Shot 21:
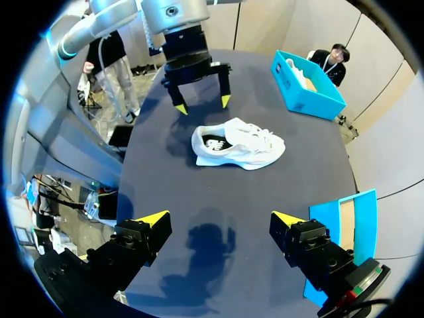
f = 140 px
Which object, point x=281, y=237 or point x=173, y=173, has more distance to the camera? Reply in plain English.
The more distant is point x=173, y=173.
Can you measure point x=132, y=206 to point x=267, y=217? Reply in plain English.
About 0.419 m.
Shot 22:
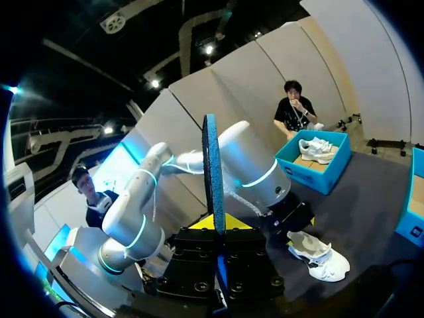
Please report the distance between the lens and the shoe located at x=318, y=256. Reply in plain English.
Roughly 0.278 m.
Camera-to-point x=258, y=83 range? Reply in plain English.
1.700 m or so.
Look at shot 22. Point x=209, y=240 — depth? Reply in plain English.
0.079 m from the camera.
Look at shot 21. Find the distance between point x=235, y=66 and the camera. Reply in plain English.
Somewhere near 0.640 m.
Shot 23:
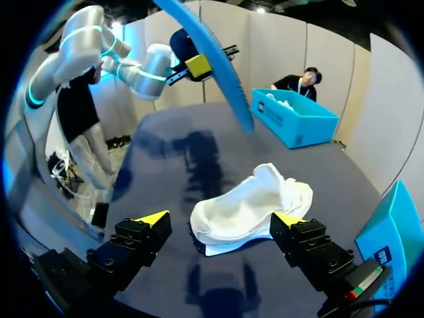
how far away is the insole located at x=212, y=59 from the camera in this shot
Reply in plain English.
Maybe 0.112 m.
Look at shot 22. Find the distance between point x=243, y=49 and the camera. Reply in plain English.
About 1.479 m from the camera.
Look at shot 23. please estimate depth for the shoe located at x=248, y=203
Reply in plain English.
About 0.229 m.
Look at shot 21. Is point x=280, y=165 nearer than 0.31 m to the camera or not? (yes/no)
no
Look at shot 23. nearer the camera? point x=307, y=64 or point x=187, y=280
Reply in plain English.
Point x=187, y=280 sits closer.
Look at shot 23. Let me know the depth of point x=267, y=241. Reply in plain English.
It's about 0.254 m away.
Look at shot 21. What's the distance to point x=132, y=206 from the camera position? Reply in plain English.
I'd say 0.362 m.
